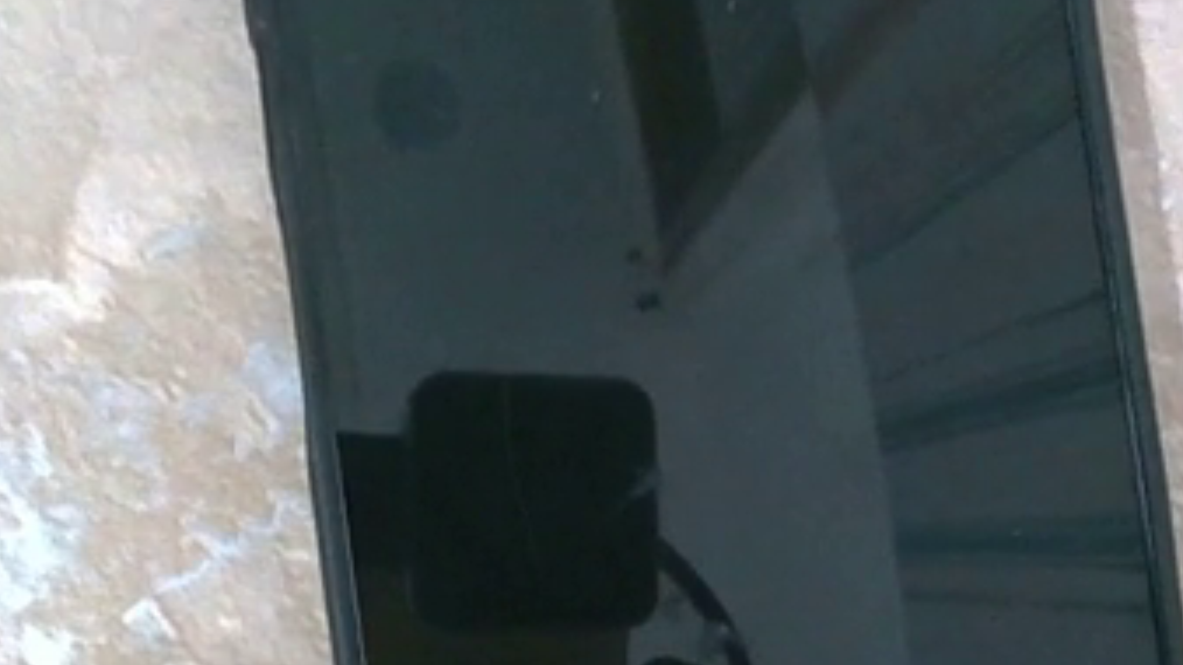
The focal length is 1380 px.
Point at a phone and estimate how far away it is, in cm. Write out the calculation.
Position in the image: (747, 509)
Opposite edges: (322, 542), (1154, 423)
Span in the image = sqrt((1154 - 322)^2 + (542 - 423)^2) = 840 px
Real span ≈ 7.7 cm
Distance = focal length * real span / span in the image = 1380 * 7.7 / 840 = 12.7 cm
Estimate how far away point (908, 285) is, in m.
0.123
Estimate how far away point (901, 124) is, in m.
0.123
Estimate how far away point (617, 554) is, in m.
0.121
